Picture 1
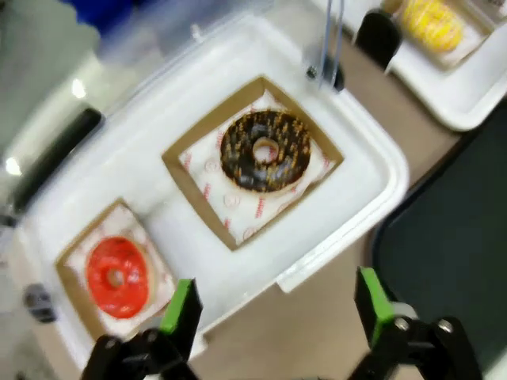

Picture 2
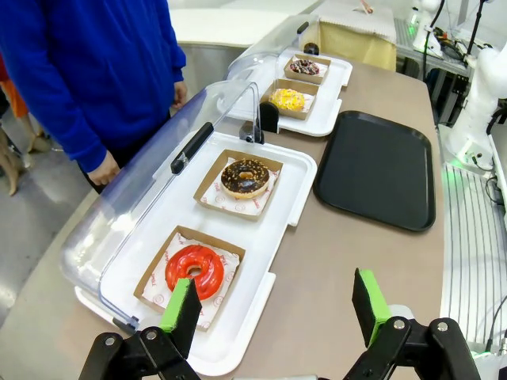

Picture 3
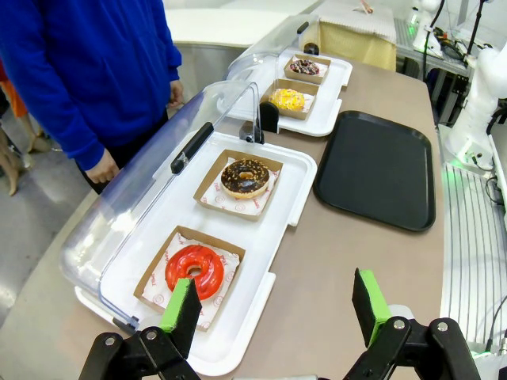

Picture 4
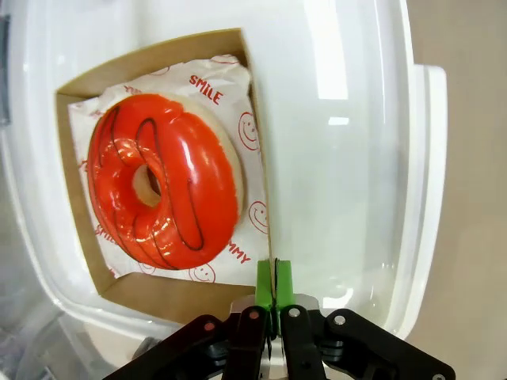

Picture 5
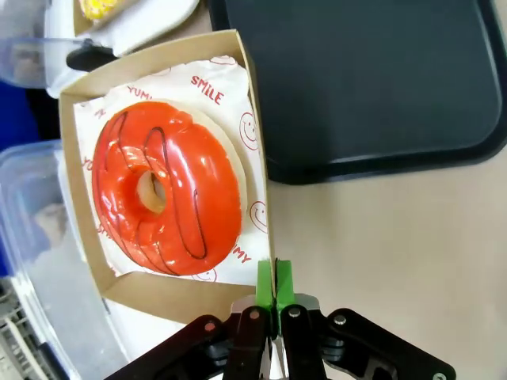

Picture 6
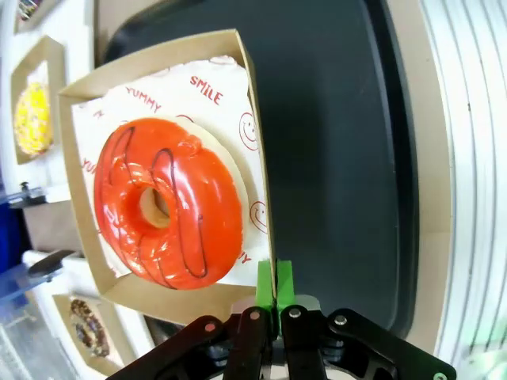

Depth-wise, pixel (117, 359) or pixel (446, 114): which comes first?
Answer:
pixel (446, 114)
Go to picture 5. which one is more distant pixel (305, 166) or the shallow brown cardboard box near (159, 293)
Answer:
pixel (305, 166)
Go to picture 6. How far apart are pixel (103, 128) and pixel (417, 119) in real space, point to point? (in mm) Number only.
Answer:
213
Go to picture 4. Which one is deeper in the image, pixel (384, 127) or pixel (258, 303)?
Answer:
pixel (384, 127)
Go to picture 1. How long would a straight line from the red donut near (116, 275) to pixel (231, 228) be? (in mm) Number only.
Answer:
143
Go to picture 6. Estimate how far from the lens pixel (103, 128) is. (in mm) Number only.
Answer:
164
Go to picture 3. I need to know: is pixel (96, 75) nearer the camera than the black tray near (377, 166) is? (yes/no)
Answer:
Yes.
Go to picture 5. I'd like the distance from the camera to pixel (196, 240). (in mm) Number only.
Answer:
136
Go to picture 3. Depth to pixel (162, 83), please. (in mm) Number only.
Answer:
661
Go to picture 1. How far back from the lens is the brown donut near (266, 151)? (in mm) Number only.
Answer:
287
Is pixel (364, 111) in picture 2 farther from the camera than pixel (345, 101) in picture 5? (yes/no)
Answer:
Yes.
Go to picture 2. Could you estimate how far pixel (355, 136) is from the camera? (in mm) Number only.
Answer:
673
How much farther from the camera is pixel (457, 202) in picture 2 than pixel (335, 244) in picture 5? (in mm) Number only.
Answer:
421
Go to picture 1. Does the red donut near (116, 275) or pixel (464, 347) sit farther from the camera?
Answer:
red donut near (116, 275)
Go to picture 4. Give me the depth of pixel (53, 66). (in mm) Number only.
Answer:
160
